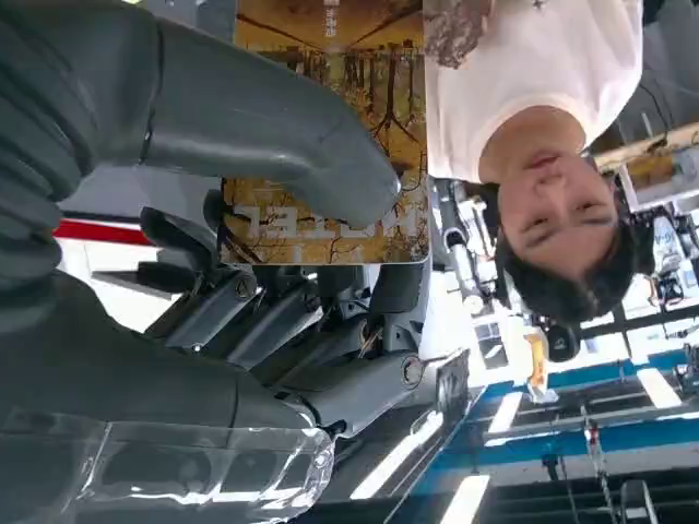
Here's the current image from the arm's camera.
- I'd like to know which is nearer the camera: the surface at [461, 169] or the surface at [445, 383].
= surface at [461, 169]
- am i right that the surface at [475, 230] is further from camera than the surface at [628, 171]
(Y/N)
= N.
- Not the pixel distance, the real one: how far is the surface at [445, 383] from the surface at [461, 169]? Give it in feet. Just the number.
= 15.1
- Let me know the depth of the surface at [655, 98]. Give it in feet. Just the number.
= 7.1
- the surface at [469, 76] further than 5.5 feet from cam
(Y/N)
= N.
